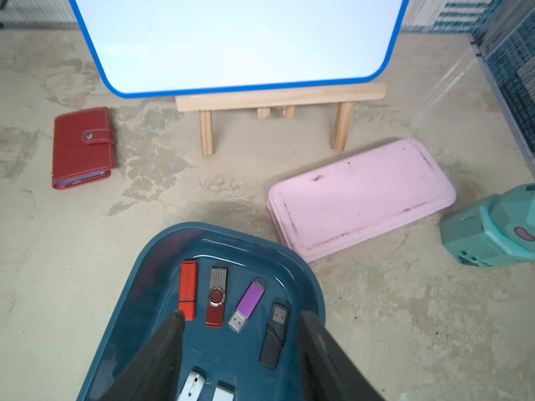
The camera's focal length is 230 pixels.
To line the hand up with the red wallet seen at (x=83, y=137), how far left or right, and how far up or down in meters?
left: 0.222 / up: 0.020
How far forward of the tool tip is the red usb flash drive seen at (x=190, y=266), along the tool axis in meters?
0.130
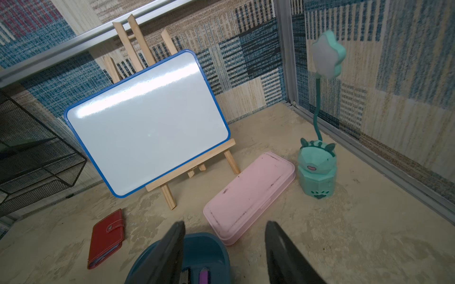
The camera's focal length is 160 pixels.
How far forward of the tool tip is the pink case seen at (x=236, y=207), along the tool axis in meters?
0.160
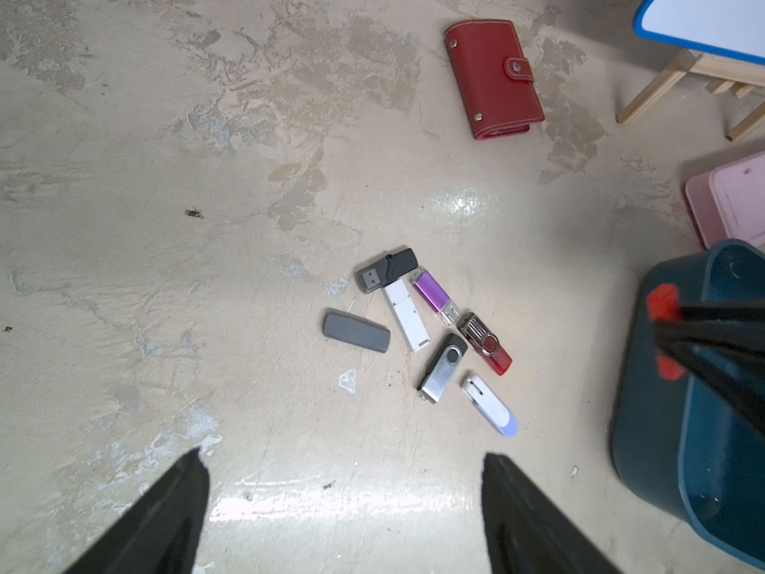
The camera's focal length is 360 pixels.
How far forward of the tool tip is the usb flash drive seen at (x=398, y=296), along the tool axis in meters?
0.194
